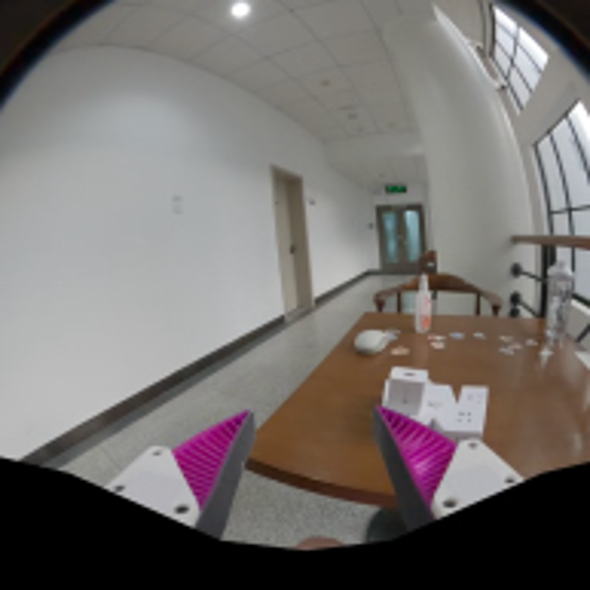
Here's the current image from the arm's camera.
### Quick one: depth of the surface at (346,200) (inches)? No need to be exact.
236 in

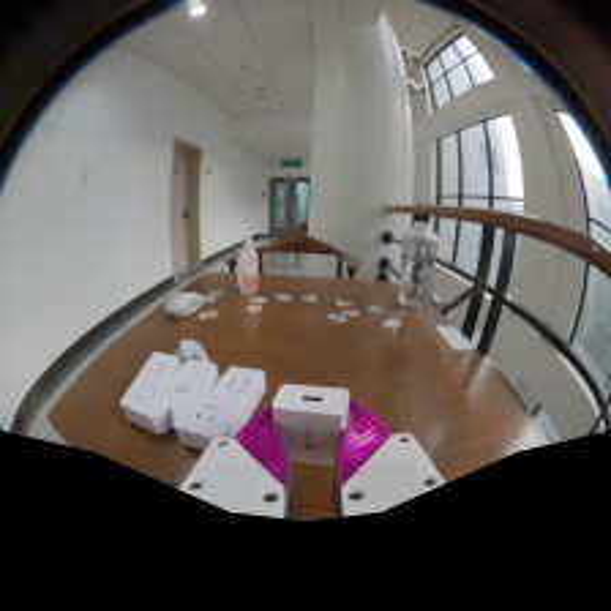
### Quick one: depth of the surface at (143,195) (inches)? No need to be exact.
80 in

